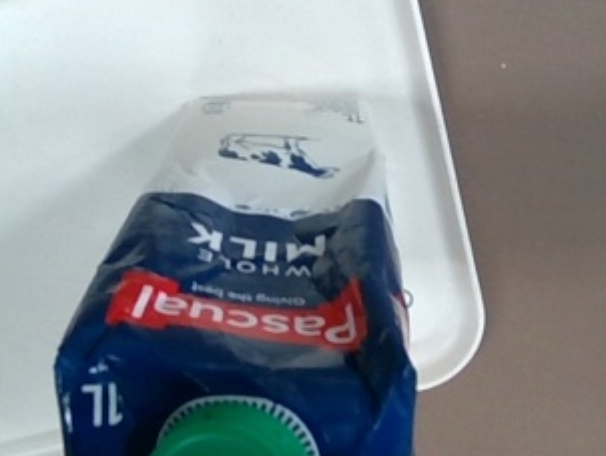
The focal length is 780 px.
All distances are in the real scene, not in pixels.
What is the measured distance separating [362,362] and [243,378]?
0.079 feet

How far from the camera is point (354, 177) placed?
0.782 ft

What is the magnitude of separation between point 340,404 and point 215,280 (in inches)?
2.00

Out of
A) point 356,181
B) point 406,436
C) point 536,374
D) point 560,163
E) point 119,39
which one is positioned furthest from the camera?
point 536,374

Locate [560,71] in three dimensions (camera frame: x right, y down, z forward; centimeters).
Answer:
(10.8, -6.6, 32.1)

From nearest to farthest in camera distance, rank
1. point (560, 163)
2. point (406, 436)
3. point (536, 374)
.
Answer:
point (406, 436) < point (560, 163) < point (536, 374)

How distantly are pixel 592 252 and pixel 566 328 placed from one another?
1.55 inches

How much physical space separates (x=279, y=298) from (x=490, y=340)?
21.0 cm

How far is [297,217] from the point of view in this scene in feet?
0.711

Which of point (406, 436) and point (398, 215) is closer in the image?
point (406, 436)

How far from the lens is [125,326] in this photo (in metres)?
0.160

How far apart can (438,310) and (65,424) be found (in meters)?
0.224

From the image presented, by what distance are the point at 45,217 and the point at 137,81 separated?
7.4 cm

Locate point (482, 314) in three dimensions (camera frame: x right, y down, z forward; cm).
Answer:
(8.1, 3.9, 35.0)

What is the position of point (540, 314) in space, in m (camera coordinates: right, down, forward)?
(0.111, 0.040, 0.361)

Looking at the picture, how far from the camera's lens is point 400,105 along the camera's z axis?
12.57 inches

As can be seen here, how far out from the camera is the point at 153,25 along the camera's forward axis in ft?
1.013

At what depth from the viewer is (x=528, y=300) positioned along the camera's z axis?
35.9 cm

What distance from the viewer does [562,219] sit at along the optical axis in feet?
1.131

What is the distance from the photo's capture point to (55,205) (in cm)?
33.5

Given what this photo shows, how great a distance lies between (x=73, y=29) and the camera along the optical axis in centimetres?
31.0

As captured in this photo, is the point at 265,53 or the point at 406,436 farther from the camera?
the point at 265,53

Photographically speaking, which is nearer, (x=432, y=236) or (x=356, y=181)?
(x=356, y=181)
